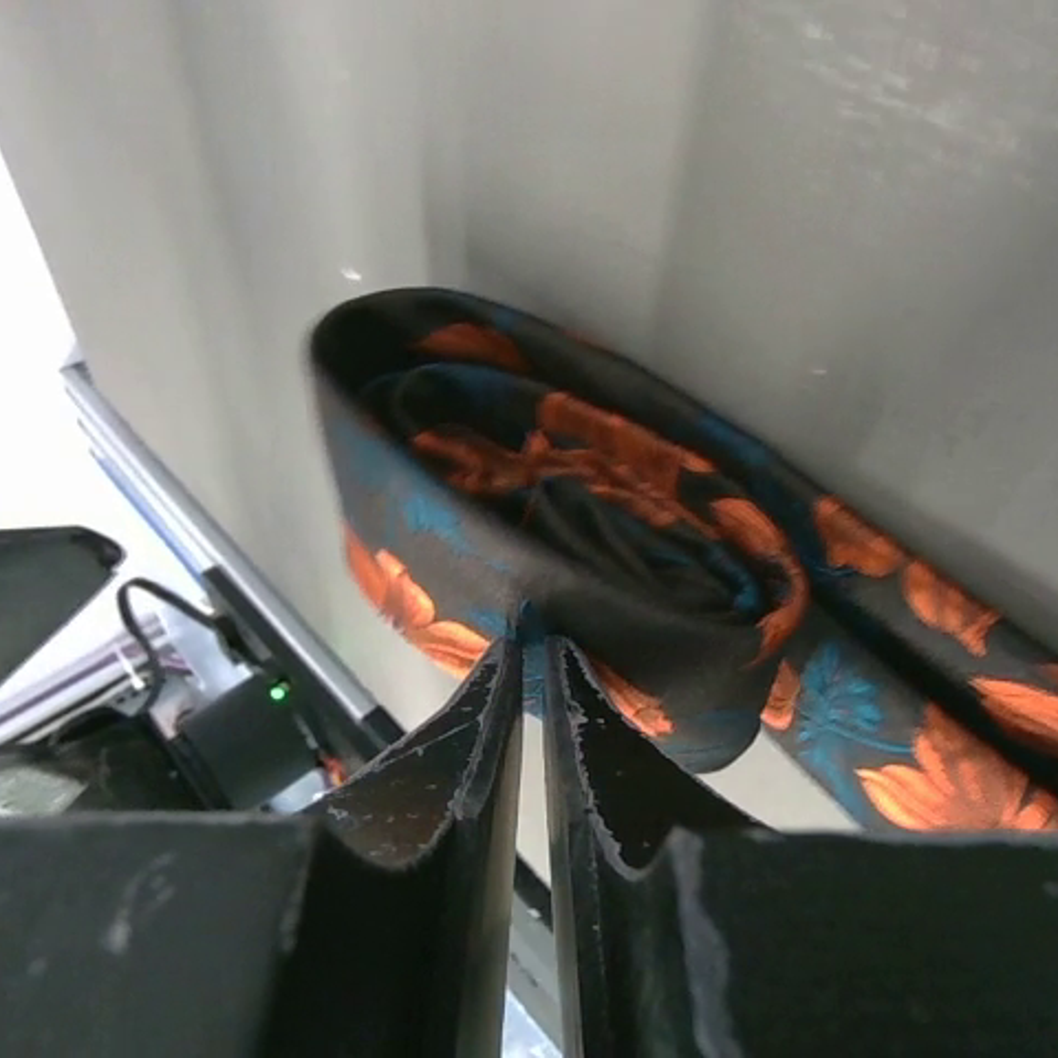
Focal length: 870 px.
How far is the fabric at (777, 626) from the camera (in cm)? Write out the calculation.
Physical span ≈ 4.8 cm
Opposite edges: (712, 768), (836, 498)
Apparent span = √((836 − 712)² + (768 − 498)²) = 297 px
Distance from the camera = focal length × physical span / apparent span = 870 × 4.8 / 297 = 14.1 cm
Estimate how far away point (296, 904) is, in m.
0.032
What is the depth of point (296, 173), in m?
0.211
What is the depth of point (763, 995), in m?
0.030
